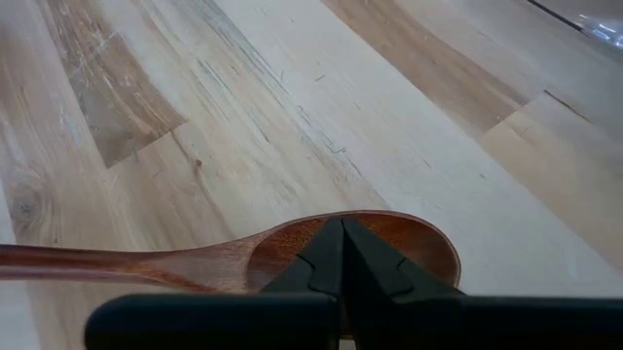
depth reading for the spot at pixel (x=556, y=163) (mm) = 118
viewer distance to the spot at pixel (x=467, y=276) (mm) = 107
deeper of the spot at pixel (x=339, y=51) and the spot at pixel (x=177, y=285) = spot at pixel (x=339, y=51)
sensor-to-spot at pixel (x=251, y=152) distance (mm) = 135
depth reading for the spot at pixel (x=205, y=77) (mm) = 153
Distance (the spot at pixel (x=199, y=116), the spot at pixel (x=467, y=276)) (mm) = 128
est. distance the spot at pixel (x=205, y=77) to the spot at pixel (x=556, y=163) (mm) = 154
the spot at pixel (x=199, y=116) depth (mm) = 145
